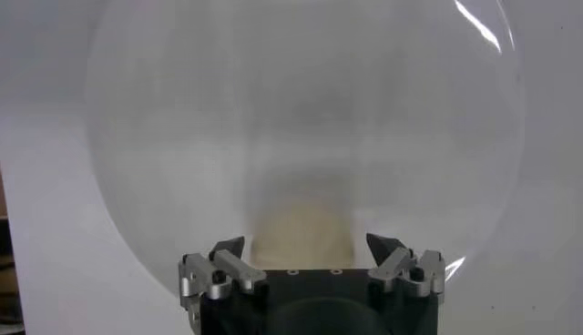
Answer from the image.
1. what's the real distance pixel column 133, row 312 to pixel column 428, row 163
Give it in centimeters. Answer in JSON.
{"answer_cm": 26.8}
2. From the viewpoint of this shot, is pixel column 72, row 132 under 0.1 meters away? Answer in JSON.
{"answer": false}
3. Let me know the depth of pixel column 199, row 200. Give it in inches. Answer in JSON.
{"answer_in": 9.0}
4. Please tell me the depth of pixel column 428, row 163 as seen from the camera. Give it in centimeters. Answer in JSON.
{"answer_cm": 24.1}
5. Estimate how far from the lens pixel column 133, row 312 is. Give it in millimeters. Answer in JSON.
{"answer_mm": 242}
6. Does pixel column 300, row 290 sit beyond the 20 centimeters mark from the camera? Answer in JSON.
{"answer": false}
